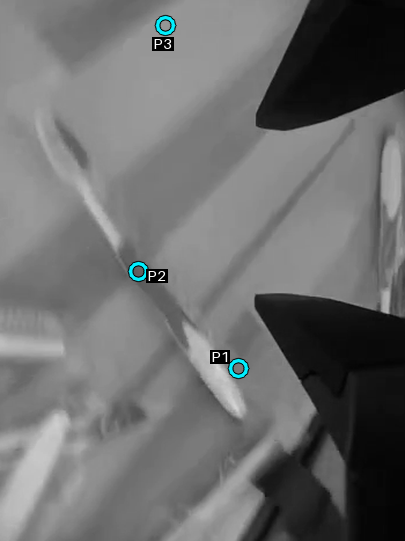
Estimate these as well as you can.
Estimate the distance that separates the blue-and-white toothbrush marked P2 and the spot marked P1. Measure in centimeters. 7.9 cm
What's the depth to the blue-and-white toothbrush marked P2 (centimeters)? 18.3 cm
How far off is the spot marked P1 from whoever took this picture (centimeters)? 21.2 cm
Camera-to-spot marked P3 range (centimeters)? 19.7 cm
